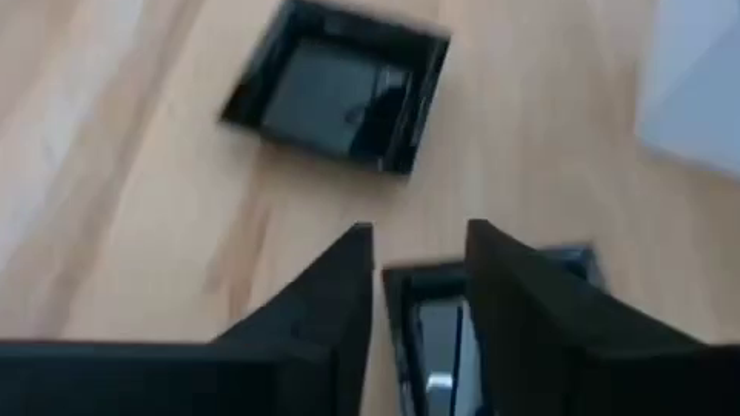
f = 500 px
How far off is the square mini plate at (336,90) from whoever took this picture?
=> 17.1 cm
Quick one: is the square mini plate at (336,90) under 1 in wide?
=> no
